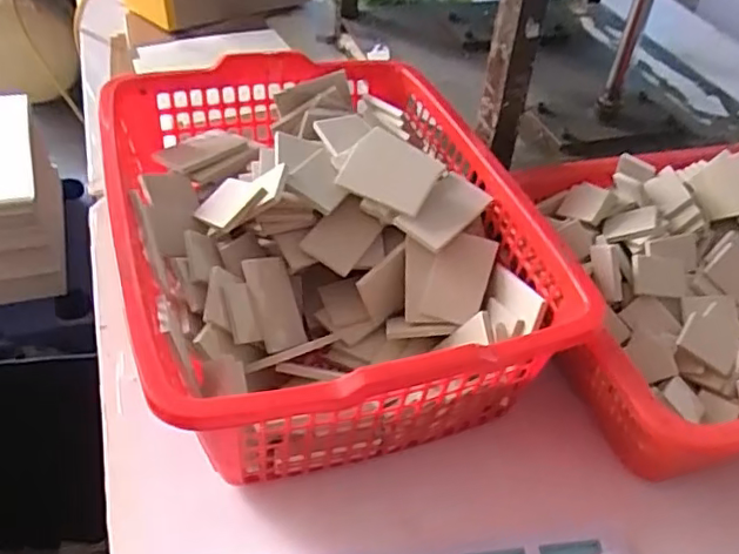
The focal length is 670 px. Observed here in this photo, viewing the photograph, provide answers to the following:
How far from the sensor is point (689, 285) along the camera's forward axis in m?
0.64

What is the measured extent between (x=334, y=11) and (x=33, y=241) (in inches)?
33.05

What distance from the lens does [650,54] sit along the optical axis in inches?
41.21

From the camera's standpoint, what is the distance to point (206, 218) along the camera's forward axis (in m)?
0.67

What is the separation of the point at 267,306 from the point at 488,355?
0.25 metres

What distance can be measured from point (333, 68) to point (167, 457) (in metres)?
0.46

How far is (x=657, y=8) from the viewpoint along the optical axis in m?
1.34

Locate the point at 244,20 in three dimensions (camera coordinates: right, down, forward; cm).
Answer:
(-20.5, -42.4, 114.8)

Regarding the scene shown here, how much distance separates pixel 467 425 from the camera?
603 millimetres

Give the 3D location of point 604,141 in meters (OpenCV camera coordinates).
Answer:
(0.308, -0.177, 0.873)

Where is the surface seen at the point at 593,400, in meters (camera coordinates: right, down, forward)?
(0.205, 0.113, 0.594)

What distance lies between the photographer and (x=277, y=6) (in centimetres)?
131.6

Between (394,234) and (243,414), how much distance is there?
29.2 centimetres

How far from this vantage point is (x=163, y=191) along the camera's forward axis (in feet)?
2.37

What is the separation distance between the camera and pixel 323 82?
0.78 m

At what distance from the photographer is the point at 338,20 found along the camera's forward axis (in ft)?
3.73

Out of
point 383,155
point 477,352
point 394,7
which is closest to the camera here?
point 477,352

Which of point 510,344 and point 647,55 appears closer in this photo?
point 510,344

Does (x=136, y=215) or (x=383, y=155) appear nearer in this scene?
(x=136, y=215)

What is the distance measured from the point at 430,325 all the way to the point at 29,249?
115.3 cm

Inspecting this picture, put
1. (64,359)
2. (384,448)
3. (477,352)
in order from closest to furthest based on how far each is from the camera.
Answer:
(477,352) → (384,448) → (64,359)

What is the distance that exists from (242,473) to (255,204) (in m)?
0.25

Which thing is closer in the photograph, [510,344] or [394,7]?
[510,344]
